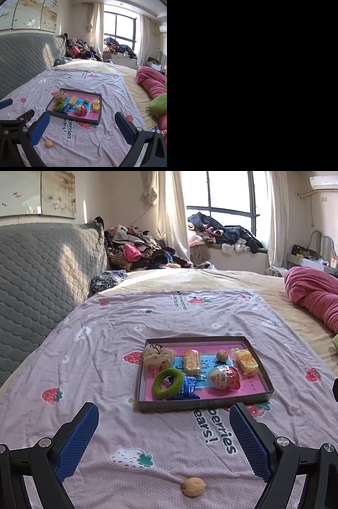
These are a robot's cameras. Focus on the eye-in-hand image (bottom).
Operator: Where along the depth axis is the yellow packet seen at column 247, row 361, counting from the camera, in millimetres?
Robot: 433 millimetres
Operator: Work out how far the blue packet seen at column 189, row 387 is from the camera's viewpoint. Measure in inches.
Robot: 14.7 inches
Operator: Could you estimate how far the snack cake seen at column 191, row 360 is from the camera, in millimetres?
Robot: 445 millimetres
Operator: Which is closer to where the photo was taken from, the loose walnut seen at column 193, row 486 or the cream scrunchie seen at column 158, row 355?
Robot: the loose walnut
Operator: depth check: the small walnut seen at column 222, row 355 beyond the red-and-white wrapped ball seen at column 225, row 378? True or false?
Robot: true
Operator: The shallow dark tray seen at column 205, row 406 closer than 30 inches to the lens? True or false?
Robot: true
